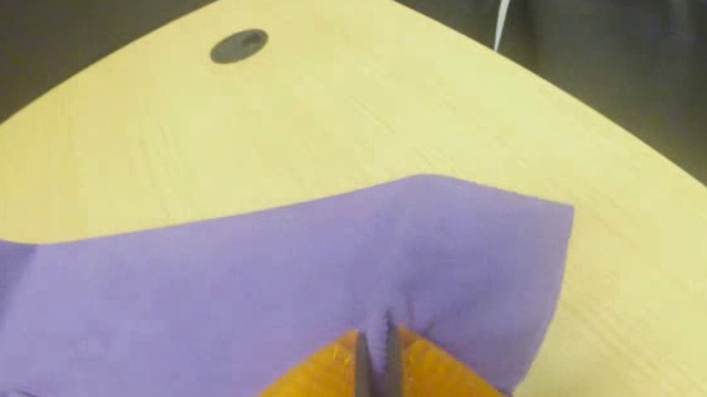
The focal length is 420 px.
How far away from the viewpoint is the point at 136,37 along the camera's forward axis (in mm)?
410

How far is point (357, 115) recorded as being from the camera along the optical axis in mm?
254

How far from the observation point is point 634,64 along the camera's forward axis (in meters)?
0.38

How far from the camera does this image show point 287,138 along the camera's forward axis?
0.25 m

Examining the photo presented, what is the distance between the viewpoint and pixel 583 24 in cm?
39.7

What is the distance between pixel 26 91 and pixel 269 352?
0.47 meters

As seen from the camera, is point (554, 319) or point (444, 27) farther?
point (444, 27)

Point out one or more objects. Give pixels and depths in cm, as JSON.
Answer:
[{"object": "table", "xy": [349, 95], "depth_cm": 26.7}]

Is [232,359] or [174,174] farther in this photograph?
[174,174]

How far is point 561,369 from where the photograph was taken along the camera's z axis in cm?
14.2

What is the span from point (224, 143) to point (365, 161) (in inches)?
3.93

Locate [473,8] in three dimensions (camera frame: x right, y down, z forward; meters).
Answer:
(0.174, -0.313, 0.521)

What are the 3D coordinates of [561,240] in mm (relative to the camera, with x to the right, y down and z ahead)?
(97, 25, 174)

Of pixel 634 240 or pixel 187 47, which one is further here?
pixel 187 47

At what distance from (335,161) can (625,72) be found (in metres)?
0.40

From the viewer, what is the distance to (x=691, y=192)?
170 mm

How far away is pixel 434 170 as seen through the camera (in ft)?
0.71

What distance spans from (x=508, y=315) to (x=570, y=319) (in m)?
0.03
